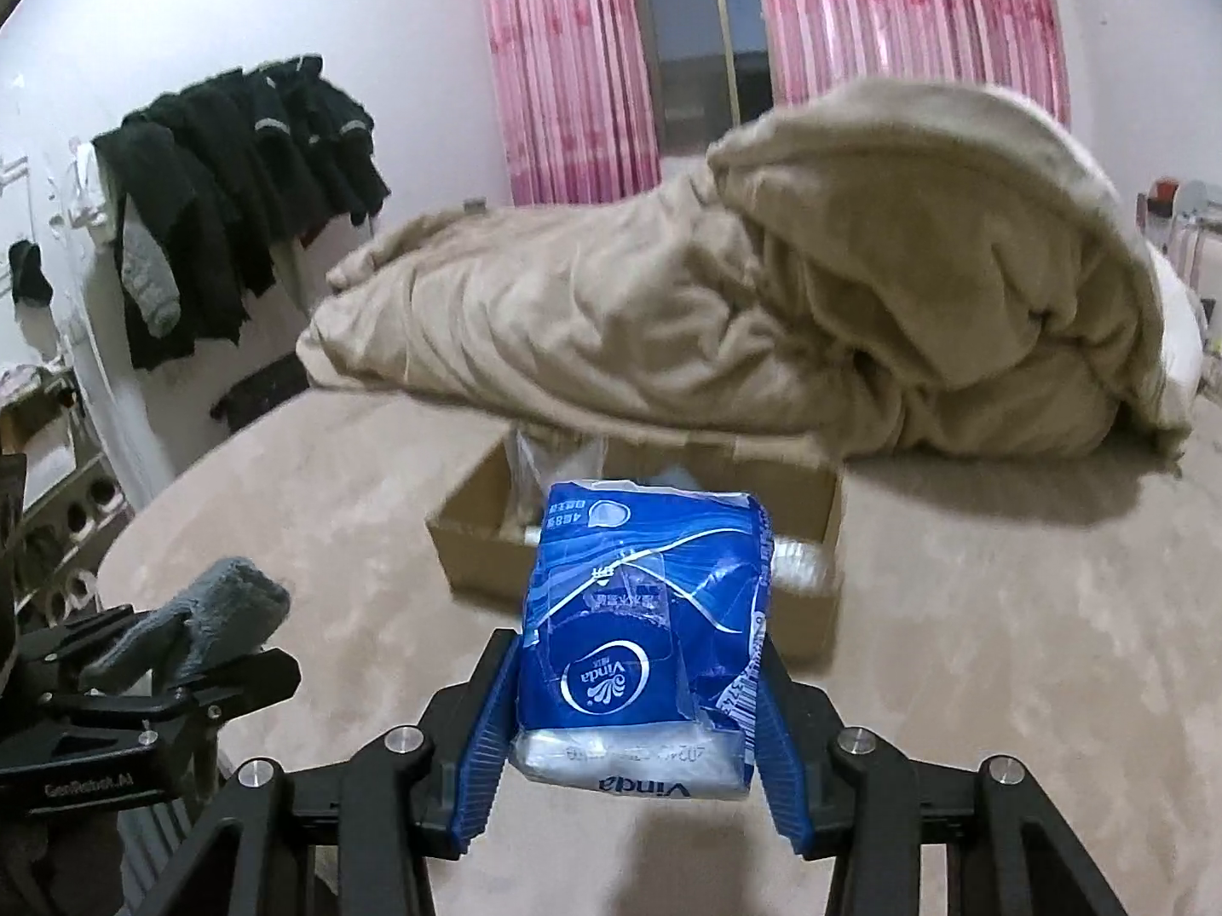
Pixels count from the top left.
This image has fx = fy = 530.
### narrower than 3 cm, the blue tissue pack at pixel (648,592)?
Nope.

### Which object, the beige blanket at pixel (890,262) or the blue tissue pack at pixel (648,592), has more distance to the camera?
The beige blanket.

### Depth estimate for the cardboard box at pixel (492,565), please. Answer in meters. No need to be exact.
About 0.33 m.

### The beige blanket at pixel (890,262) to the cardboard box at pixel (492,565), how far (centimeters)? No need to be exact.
About 35 cm.

